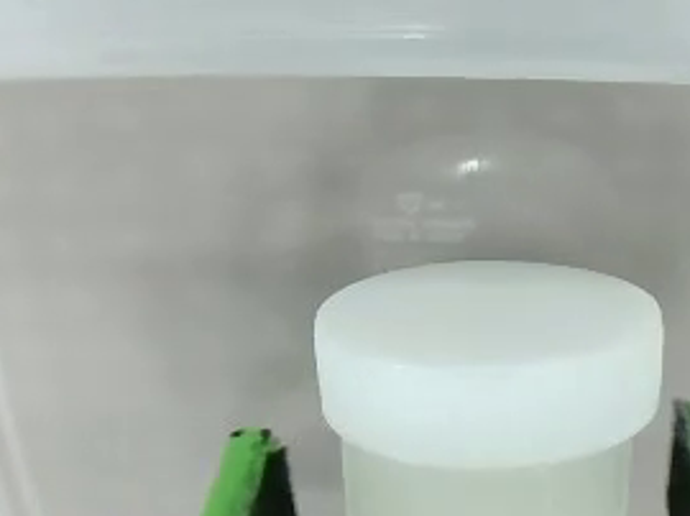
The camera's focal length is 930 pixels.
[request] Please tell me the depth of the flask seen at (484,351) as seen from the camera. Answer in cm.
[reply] About 11.9 cm from the camera.
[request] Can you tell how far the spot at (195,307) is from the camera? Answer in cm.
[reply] I'd estimate 17.3 cm.
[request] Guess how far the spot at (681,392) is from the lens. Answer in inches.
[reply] It's roughly 6.7 in from the lens.
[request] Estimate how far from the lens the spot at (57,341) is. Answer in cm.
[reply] 18.0 cm.
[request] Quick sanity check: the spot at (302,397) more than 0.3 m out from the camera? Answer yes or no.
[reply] No
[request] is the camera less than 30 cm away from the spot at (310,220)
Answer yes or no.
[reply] Yes
